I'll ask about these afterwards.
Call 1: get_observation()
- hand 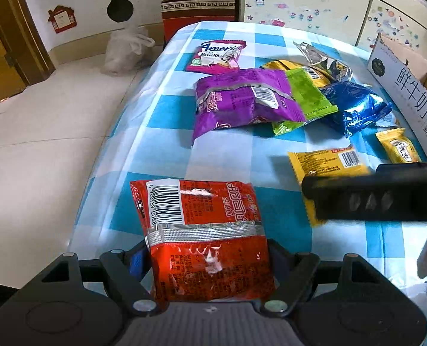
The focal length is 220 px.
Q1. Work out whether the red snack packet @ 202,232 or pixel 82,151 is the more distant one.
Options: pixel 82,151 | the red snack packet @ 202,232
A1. pixel 82,151

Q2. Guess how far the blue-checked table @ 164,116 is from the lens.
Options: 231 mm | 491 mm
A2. 231 mm

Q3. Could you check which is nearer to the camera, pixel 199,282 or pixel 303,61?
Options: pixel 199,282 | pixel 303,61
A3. pixel 199,282

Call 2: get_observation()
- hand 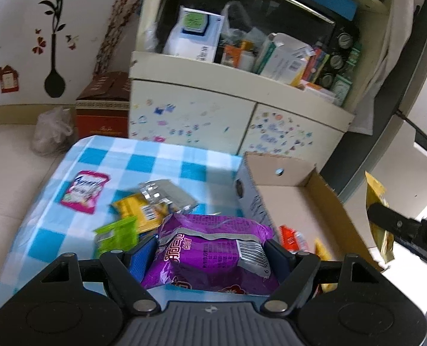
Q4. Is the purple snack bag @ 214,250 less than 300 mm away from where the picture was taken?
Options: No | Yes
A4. Yes

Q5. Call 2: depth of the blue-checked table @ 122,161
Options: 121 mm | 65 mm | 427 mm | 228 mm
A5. 427 mm

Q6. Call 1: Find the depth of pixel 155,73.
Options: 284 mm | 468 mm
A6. 284 mm

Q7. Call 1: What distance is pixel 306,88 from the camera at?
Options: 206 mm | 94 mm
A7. 206 mm

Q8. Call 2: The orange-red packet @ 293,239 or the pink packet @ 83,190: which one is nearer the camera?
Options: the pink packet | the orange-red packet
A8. the orange-red packet

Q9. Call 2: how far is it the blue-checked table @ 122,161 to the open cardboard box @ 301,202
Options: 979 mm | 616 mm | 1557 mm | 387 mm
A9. 387 mm

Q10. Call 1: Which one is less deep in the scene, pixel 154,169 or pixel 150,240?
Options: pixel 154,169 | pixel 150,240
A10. pixel 150,240

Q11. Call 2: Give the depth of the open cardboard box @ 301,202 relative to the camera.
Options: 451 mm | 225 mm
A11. 451 mm

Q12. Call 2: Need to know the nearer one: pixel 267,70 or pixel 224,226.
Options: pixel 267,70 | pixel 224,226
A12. pixel 224,226

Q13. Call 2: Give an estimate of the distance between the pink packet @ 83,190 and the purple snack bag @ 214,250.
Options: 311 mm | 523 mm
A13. 311 mm

